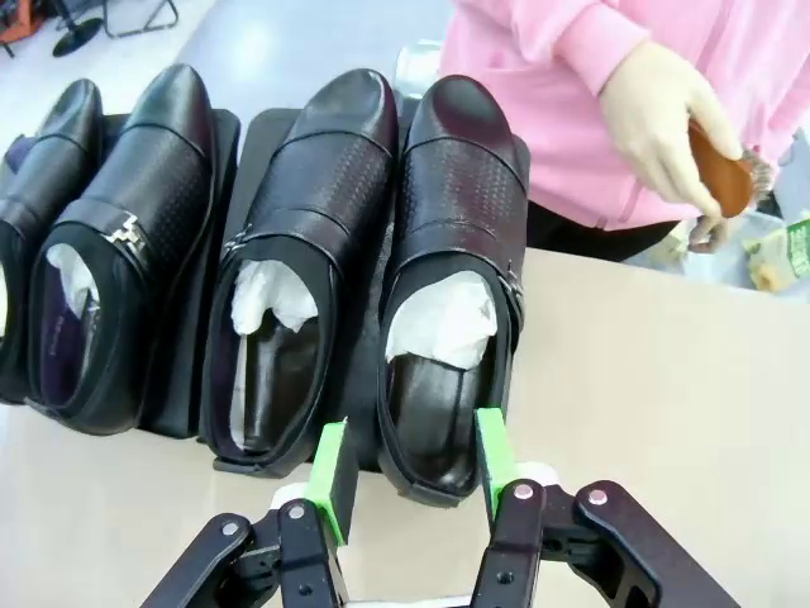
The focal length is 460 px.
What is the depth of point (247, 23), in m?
1.844
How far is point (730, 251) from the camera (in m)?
1.509
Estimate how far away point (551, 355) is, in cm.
39.1
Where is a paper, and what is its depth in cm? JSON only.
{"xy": [446, 323], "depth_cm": 21.0}
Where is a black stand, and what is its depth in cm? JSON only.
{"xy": [82, 32], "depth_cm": 181.4}
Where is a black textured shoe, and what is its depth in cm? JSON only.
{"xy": [462, 203], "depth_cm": 23.0}
